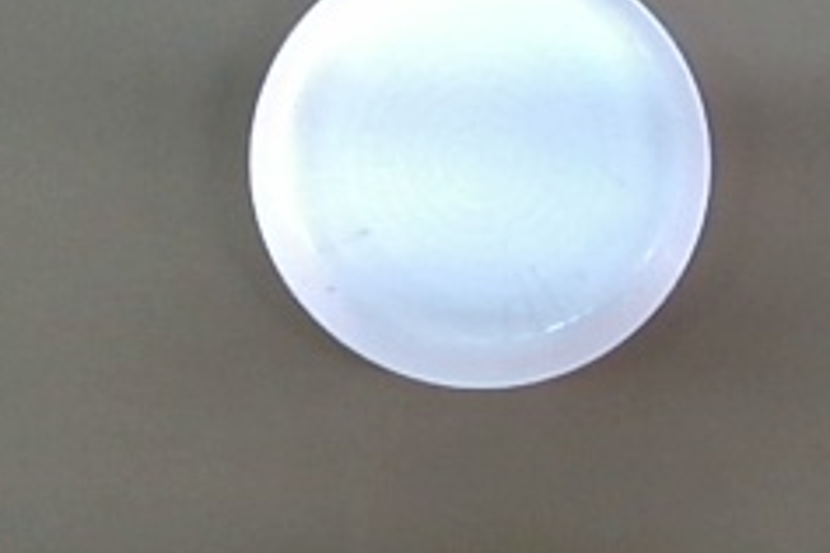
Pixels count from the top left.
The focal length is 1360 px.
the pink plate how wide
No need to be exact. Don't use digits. one hundred eighty-six millimetres
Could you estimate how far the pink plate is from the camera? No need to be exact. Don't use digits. five hundred fifty-eight millimetres
